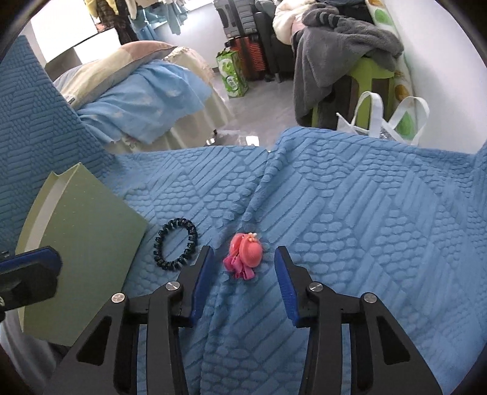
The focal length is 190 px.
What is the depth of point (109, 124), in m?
0.333
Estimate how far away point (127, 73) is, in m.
0.342
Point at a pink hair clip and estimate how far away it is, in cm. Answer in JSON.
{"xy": [244, 257], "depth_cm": 13.1}
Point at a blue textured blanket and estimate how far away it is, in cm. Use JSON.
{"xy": [388, 218], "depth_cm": 13.2}
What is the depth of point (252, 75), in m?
1.273
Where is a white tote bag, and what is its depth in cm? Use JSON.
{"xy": [377, 124], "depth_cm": 24.9}
